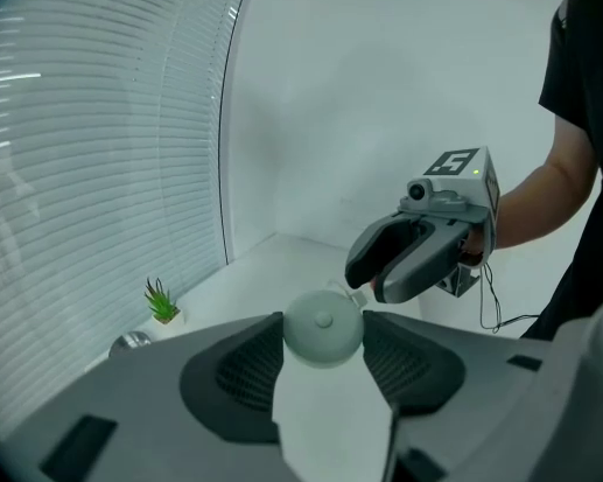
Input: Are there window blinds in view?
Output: Yes, on the left.
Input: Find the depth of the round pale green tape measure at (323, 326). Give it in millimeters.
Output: About 99 mm
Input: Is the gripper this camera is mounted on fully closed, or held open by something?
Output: It's partly open, with its jaws closed around a round object.
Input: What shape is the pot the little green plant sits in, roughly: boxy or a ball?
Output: It looks roughly boxy.
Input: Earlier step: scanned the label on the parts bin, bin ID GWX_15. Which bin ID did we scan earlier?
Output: GWX_15
